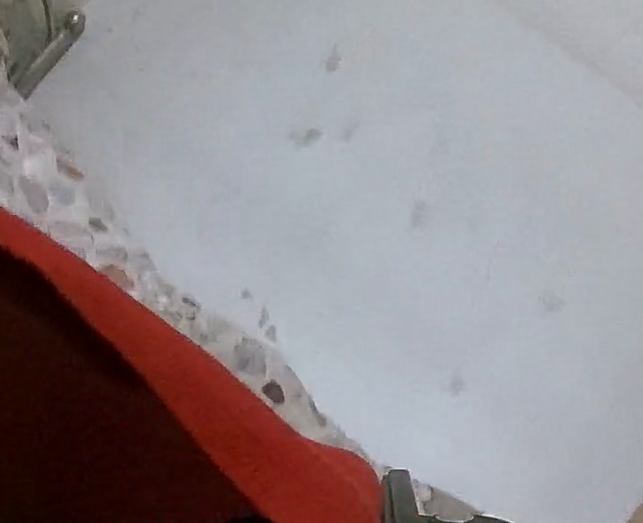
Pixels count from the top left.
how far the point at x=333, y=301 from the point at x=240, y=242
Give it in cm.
30.6 centimetres
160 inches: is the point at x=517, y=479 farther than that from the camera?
no
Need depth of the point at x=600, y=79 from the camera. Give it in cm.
183.9 centimetres
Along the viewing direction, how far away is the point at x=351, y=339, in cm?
178.7 centimetres
